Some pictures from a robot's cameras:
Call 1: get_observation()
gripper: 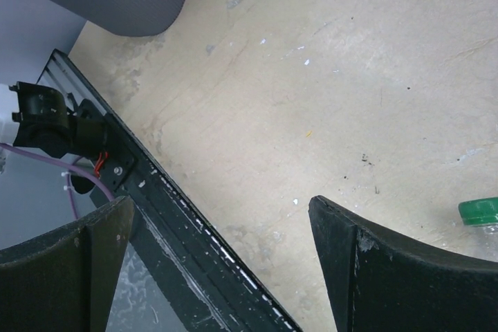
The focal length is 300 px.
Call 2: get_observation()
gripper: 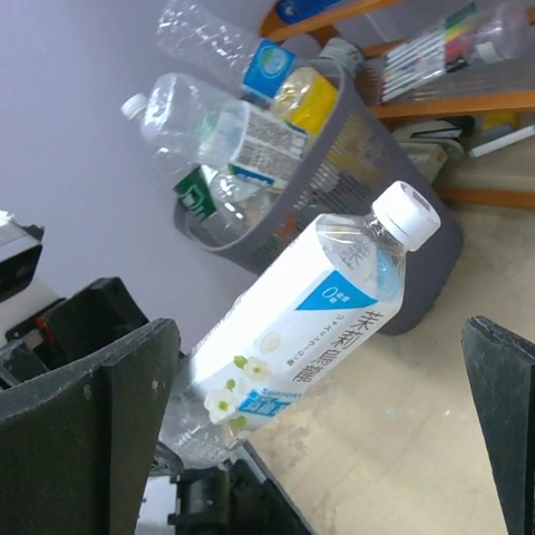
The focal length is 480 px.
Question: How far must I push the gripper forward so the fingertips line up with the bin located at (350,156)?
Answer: Close to 32.4 centimeters.

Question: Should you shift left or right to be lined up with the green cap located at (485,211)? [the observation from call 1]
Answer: Right.

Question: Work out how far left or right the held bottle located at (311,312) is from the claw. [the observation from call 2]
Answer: 0.4 centimeters to the left.

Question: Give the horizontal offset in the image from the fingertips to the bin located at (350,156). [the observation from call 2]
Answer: 2.9 centimeters to the right, more or less.

